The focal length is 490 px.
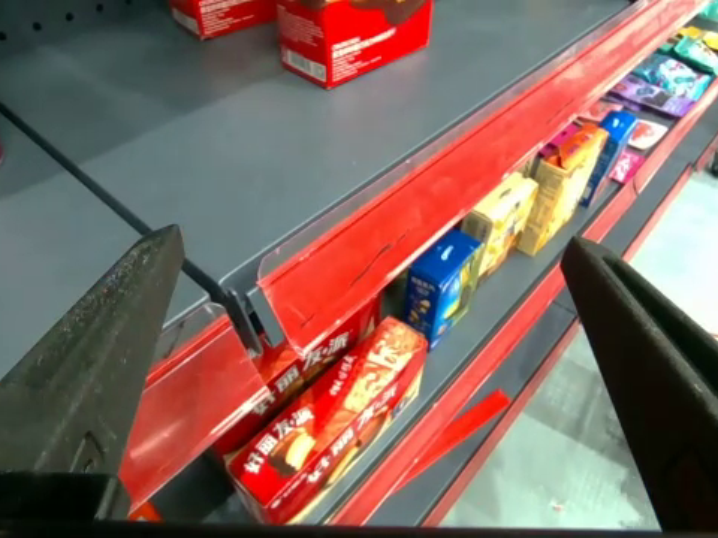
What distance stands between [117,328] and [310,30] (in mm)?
234

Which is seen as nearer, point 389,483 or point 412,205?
point 412,205

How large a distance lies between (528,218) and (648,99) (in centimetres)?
56.0

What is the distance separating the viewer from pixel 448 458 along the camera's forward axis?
3.287ft

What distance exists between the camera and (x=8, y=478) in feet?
0.205

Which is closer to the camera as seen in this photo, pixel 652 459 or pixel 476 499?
pixel 652 459

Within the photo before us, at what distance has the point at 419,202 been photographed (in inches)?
9.63

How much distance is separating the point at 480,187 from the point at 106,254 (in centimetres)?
18.9

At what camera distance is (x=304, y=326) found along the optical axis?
0.668 feet

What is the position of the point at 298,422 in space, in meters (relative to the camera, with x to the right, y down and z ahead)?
(-0.059, 0.147, 0.469)

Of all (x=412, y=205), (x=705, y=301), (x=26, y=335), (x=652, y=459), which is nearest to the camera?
(x=652, y=459)

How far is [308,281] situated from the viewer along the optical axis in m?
0.206

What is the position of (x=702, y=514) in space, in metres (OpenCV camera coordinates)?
(0.055, 0.039, 0.082)

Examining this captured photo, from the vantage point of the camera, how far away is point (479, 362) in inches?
26.39

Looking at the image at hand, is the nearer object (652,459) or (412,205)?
(652,459)

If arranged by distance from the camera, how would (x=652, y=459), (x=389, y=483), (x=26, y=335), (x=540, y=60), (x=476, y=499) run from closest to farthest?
(x=652, y=459)
(x=26, y=335)
(x=540, y=60)
(x=389, y=483)
(x=476, y=499)

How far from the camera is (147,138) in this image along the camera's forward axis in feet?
0.824

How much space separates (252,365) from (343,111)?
0.147 m

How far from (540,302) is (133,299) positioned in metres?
0.719

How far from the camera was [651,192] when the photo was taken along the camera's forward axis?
145.6 centimetres

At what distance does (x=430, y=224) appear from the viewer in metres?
0.247

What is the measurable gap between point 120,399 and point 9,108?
0.890 ft

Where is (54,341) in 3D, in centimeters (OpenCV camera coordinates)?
(-5.3, 1.3, 8.3)
